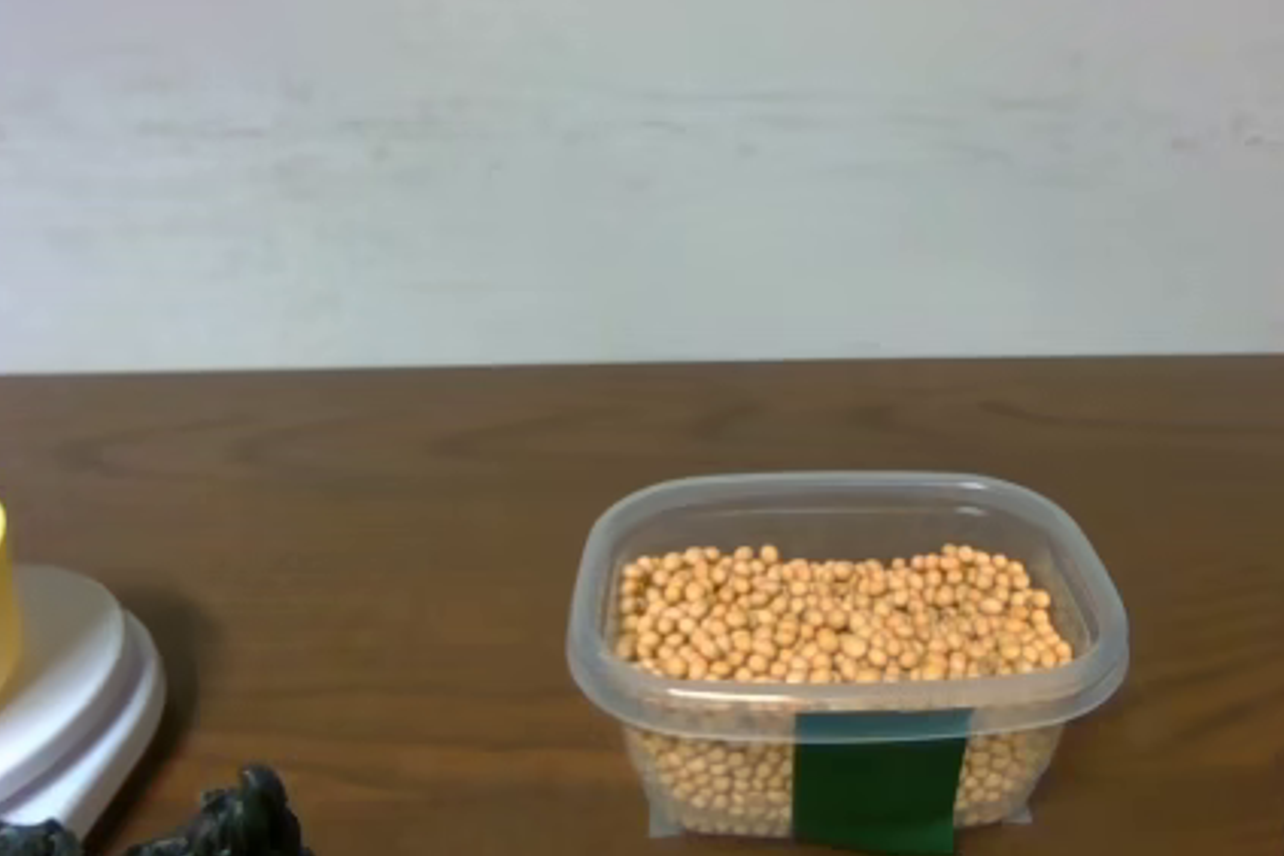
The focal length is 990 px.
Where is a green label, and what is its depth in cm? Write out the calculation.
Pixel: (875, 784)
Endpoints: (793, 783), (957, 783)
Size in pixels = 957 - 793 = 164 px
Physical size ≈ 4.5 cm
Distance from the camera = focal length · physical size / size in pixels = 990 · 4.5 / 164 = 27.2 cm
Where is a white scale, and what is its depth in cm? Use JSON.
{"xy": [37, 766], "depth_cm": 28.2}
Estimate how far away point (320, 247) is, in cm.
56.9
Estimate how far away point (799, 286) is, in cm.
60.0
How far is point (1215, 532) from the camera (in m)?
0.453
